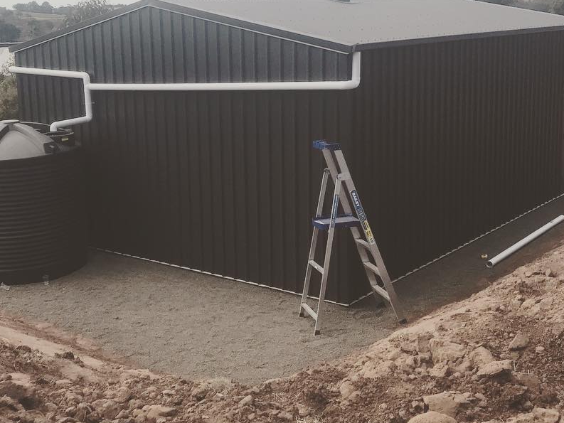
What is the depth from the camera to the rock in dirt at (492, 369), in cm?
554.3
